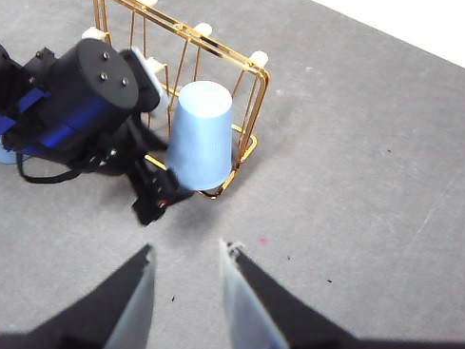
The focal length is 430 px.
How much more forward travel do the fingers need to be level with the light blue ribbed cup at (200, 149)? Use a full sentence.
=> Along the gripper's pointing direction, the light blue ribbed cup at (200, 149) lies ahead of the fingertips by 12.6 inches.
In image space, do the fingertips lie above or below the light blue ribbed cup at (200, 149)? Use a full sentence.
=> In the frame, the fingertips are below the light blue ribbed cup at (200, 149).
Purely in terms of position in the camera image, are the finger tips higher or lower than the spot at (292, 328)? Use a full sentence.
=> The finger tips are higher in the camera image.
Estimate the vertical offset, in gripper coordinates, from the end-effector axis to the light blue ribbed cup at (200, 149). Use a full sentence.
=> In the gripper's frame, the vertical correction needed to align with the light blue ribbed cup at (200, 149) is 2.8 inches down.
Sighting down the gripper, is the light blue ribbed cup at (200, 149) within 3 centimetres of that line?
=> no
